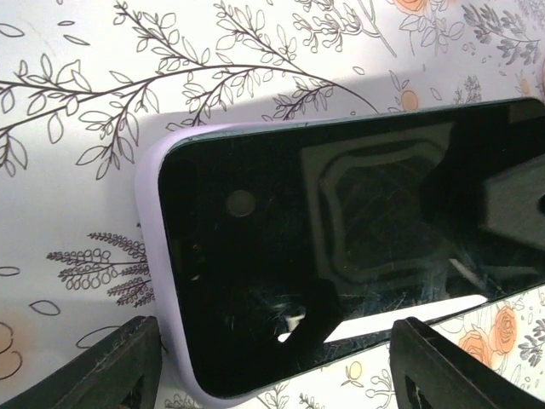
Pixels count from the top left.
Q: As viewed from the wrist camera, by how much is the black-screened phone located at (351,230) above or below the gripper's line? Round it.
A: 2 centimeters up.
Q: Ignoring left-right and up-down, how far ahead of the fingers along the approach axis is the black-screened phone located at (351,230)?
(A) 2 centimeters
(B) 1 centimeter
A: A
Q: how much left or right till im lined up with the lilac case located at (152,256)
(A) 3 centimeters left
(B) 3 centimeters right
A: A
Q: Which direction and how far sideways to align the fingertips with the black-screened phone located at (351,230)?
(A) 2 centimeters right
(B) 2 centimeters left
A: A
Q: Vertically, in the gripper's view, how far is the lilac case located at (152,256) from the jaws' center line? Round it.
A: 2 centimeters up.
